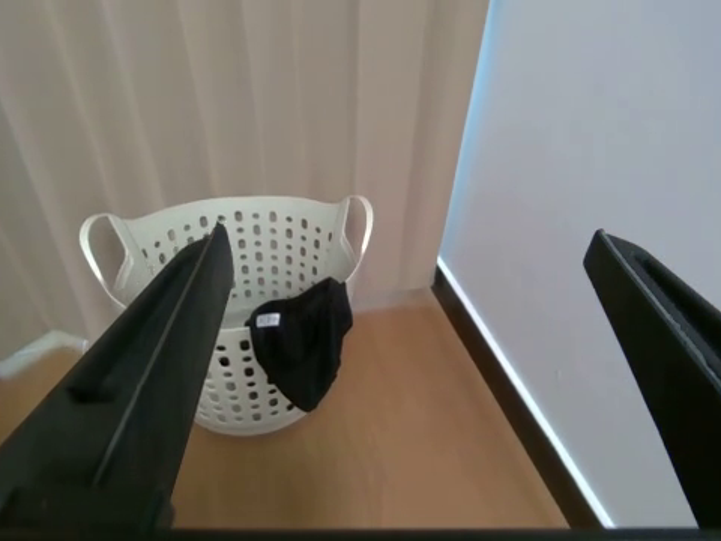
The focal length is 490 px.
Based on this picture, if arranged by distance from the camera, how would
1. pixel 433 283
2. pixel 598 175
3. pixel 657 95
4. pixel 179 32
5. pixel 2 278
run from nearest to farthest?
pixel 657 95
pixel 598 175
pixel 179 32
pixel 2 278
pixel 433 283

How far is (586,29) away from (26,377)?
120.6cm

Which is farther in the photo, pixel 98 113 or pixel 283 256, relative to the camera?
pixel 283 256

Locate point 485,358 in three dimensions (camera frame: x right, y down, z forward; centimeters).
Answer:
(27.4, 19.1, 106.2)

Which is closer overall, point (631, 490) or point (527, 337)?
point (631, 490)

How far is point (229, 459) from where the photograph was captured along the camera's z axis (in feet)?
2.998

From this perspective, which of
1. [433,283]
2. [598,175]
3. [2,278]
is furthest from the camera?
[433,283]

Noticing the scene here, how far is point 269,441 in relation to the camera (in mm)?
944

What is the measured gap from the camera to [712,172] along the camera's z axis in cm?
51.3

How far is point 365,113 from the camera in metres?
0.910

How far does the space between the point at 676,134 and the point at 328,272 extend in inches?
25.67

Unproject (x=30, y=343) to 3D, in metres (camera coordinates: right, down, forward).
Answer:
(-0.714, 0.158, 1.079)

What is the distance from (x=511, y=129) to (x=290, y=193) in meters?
0.446

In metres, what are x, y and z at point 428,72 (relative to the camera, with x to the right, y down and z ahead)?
(0.126, -0.361, 0.896)

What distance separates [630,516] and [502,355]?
0.363 meters

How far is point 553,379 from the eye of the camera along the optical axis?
0.854 meters

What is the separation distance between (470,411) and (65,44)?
3.143 ft

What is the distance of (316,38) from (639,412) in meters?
0.756

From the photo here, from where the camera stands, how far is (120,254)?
2.836ft

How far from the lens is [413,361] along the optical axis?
3.649ft

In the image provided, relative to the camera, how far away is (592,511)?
781 mm

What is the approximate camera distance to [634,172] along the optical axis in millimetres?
615

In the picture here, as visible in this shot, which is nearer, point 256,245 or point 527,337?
point 527,337
